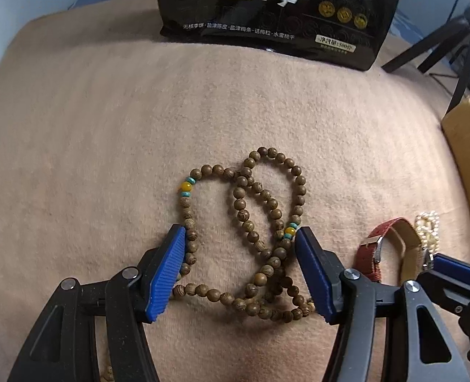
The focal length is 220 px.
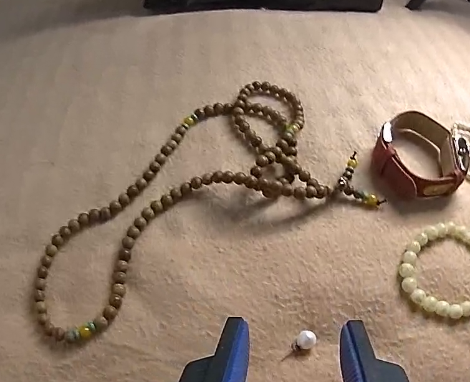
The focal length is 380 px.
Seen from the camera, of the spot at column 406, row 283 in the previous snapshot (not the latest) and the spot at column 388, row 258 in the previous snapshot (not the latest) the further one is the spot at column 388, row 258 in the previous snapshot (not the latest).
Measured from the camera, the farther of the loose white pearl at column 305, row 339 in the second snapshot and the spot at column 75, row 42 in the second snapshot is the spot at column 75, row 42 in the second snapshot.
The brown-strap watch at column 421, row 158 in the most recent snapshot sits 0.226 m from the camera.
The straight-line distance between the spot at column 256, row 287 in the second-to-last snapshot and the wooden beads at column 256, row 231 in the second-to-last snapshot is 0.033 m.
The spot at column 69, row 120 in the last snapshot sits 0.250 m from the camera.
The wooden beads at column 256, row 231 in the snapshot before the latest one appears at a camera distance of 0.125 m.
